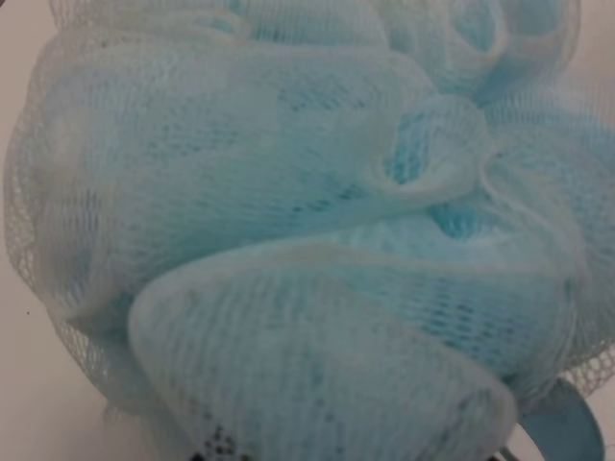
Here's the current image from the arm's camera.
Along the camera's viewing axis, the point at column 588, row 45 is 389 mm out.
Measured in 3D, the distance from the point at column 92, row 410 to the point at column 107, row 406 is 9 mm.
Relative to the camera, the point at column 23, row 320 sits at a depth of 392 mm.
